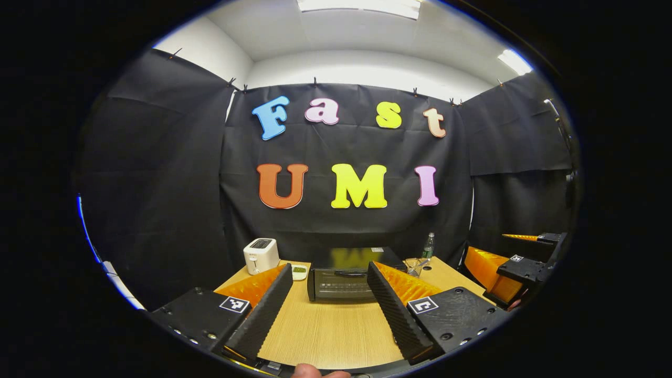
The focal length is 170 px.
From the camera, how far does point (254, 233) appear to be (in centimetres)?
88.1

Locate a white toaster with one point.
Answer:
(260,255)

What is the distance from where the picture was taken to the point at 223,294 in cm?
6.9

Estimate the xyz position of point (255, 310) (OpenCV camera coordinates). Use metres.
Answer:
(-0.042, 0.072, 0.060)

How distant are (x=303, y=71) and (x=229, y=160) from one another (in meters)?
0.964

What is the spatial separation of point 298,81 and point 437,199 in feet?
4.491

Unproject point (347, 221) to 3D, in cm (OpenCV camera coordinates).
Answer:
(7.2, 18.4, 93.3)

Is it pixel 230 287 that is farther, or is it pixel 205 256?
pixel 205 256

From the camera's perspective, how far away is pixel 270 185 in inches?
36.26

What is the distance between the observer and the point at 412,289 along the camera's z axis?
86 mm

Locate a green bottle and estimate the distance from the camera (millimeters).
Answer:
(429, 245), 719 millimeters

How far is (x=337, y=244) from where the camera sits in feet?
3.001

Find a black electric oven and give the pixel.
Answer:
[341,277]

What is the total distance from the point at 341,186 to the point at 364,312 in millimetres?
730

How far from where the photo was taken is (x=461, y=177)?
3.128 ft

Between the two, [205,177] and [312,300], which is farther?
[205,177]

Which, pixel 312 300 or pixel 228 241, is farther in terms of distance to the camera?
pixel 228 241

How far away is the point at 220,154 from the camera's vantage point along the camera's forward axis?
2.717 feet

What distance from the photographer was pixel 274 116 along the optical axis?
36.60 inches

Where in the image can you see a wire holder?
[416, 265]

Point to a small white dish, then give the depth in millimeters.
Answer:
[298,271], 701 millimeters

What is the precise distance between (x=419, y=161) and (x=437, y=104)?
0.638 m

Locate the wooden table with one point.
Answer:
(330, 330)
